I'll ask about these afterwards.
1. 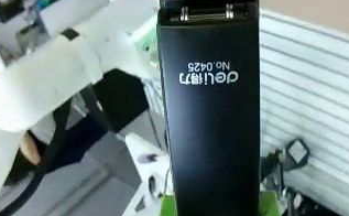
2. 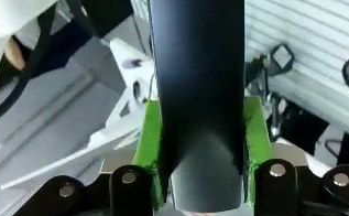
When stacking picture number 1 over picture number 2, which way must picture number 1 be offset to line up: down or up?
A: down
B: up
B

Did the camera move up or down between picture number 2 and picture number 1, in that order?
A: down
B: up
B

